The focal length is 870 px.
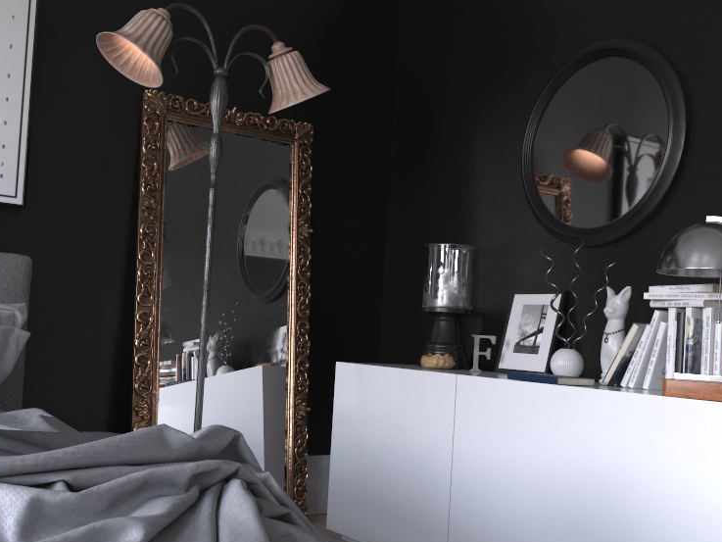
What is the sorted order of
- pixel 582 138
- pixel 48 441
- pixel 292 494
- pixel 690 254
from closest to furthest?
pixel 48 441 → pixel 690 254 → pixel 582 138 → pixel 292 494

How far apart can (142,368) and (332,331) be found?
122 cm

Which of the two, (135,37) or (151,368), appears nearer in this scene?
(135,37)

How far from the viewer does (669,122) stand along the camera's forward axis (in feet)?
11.8

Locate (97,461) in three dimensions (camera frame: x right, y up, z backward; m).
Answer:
(-0.56, -0.41, -1.84)

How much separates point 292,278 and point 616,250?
1.75m

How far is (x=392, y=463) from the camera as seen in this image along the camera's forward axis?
3921mm

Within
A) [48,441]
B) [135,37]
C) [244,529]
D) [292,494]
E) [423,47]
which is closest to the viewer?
[244,529]

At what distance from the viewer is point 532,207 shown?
4198mm

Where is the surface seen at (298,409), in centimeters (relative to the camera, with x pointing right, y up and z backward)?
(-34, -75, -465)

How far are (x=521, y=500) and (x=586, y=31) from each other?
2187mm

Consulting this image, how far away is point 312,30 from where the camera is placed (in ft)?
16.4

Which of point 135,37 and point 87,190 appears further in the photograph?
point 87,190

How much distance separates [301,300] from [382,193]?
920mm

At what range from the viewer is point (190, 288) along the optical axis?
4.39 metres

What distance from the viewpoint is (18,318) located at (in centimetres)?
383

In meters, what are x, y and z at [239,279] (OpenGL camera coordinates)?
(-0.64, -0.05, -4.56)

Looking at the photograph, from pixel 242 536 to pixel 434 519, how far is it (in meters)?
2.13

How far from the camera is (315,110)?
16.4 feet

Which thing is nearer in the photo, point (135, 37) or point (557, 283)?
point (135, 37)

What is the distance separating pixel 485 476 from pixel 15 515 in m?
2.21

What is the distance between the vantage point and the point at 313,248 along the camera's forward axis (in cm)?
495

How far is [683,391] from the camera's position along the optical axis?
275 cm
